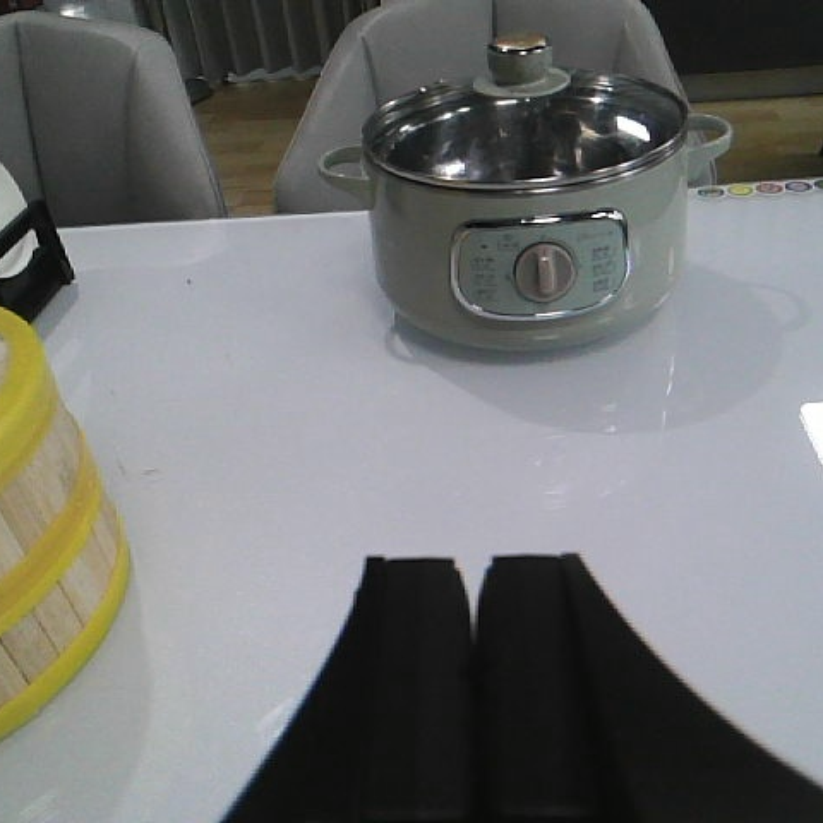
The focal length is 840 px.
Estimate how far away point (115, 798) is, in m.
0.373
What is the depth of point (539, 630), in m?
0.099
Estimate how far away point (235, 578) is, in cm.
47.2
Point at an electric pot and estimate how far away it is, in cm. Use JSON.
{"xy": [525, 206], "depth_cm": 53.4}
